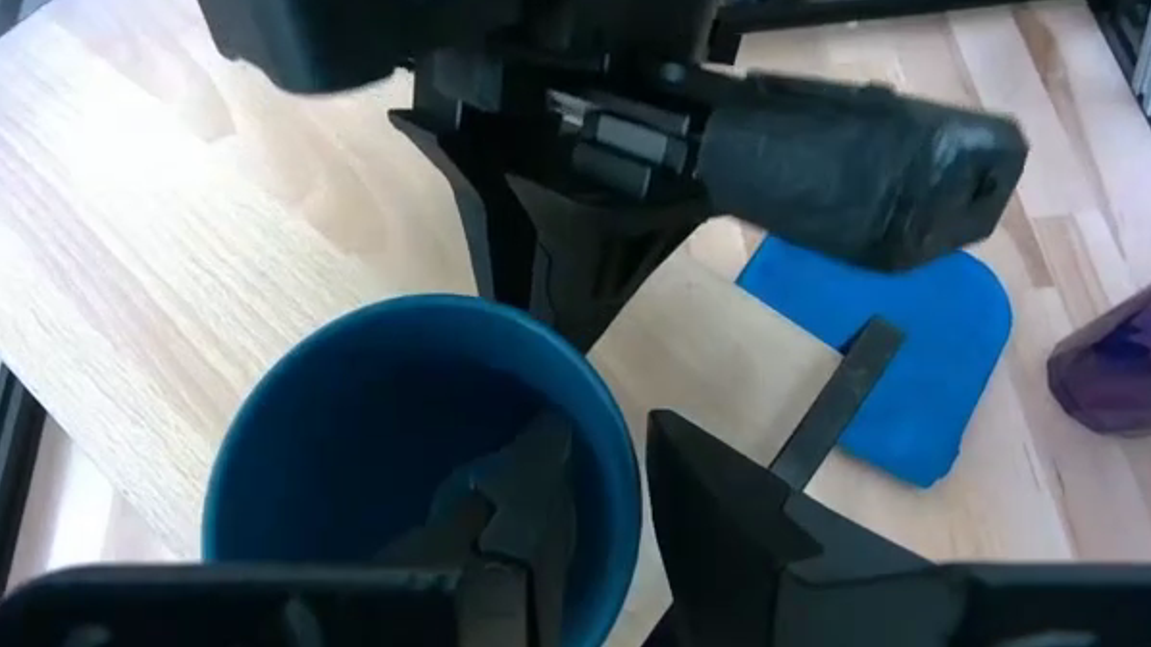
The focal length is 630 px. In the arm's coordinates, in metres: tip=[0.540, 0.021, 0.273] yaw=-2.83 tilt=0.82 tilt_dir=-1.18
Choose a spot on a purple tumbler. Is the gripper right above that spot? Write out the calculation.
Purple tumbler: at (1105, 366)
Going straight down, the gripper lands at: (609, 435)
Error right in the picture ≈ 0.253 m
Error up in the picture ≈ 0.088 m
Picture right, in the arm's axes = (cos(yaw), sin(yaw)) = (cos(-2.83), sin(-2.83)) = (-0.952, -0.307)
Picture up, in the arm's axes = (-sin(yaw), cos(yaw)) = (0.307, -0.952)
Move = error right · picture right + error up · picture up = 0.253 · (-0.952, -0.307) + 0.088 · (0.307, -0.952) = (-0.214, -0.161) m
Target = tip + move = (0.540, 0.021) + (-0.214, -0.161) = (0.326, -0.140) m
Length of the move = √((-0.214)² + (-0.161)²) = 0.268 m
Lined up (within 0.02 m)? 0.268 ≥ 0.02, so no
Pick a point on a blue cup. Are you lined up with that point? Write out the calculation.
Blue cup: at (407, 389)
Going straight down, the gripper lands at: (609, 435)
Error right in the picture ≈ -0.046 m
Error up in the picture ≈ 0.020 m
Picture right, in the arm's axes = (cos(yaw), sin(yaw)) = (cos(-2.83), sin(-2.83)) = (-0.952, -0.307)
Picture up, in the arm's axes = (-sin(yaw), cos(yaw)) = (0.307, -0.952)
Move = error right · picture right + error up · picture up = -0.046 · (-0.952, -0.307) + 0.020 · (0.307, -0.952) = (0.050, -0.005) m
Target = tip + move = (0.540, 0.021) + (0.050, -0.005) = (0.590, 0.016) m
Length of the move = √(0.050² + (-0.005)²) = 0.050 m
Lined up (within 0.02 m)? 0.050 ≥ 0.02, so no
